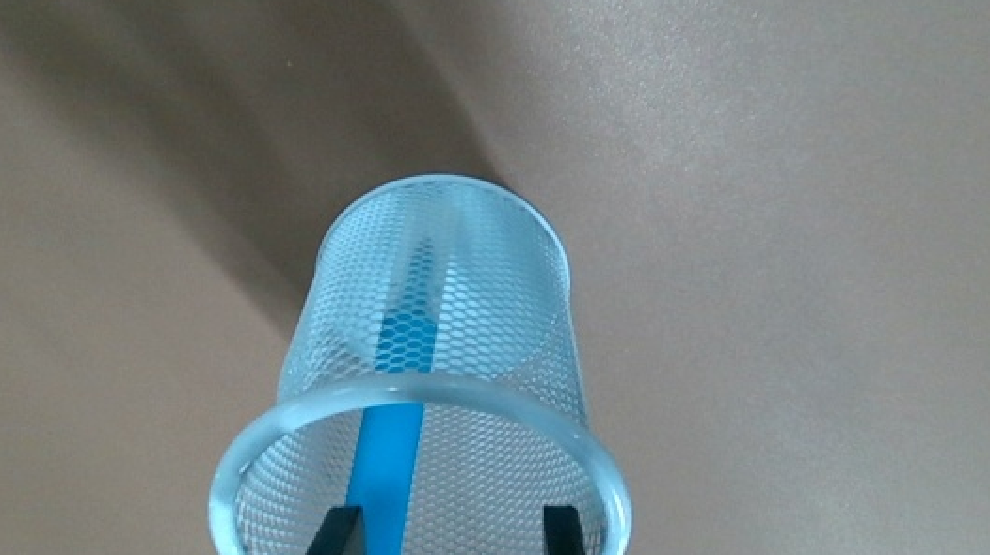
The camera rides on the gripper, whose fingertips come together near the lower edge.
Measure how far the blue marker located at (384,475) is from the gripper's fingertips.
Roughly 2.2 centimetres.
